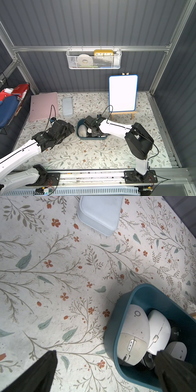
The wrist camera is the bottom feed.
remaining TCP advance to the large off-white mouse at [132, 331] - 7.7 centimetres
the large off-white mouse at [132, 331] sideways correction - Right: 4.8 centimetres
